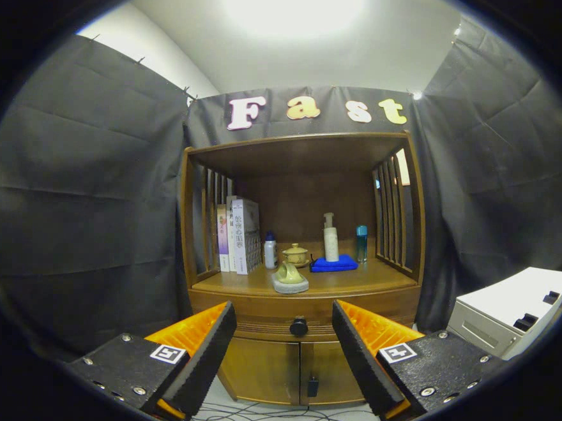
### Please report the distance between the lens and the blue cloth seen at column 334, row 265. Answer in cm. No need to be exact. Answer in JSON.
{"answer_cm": 58}

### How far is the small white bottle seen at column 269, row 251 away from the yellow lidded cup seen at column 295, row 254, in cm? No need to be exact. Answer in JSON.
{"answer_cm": 8}

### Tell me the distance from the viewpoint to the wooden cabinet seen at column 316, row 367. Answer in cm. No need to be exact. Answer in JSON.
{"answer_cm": 36}

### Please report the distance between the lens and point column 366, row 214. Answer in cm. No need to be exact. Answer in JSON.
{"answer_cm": 77}

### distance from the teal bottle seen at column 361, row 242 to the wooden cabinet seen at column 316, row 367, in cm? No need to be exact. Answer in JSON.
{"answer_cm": 47}

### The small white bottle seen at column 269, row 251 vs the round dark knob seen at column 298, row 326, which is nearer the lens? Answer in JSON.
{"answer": "round dark knob"}

